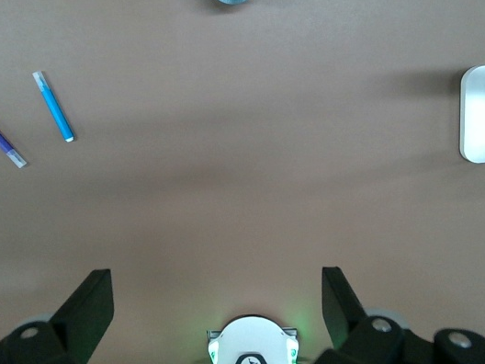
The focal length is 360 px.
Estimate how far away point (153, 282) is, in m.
0.72
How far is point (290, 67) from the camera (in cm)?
60.5
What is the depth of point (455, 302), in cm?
70.9
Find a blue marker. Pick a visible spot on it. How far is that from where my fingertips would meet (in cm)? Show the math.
Where the fingertips would meet: at (217, 274), depth ≈ 16.4 cm
Blue marker: at (48, 95), depth ≈ 62.0 cm
Forward = object depth − fingertip depth = 62.0 − 16.4 = 45.6 cm
Right of the fingertips ≈ -32.8 cm
Down from the fingertips ≈ -14.7 cm
Total distance = √(forward² + right² + down²) = √(45.6² + (-32.8)² + (-14.7)²) = 58.1 cm
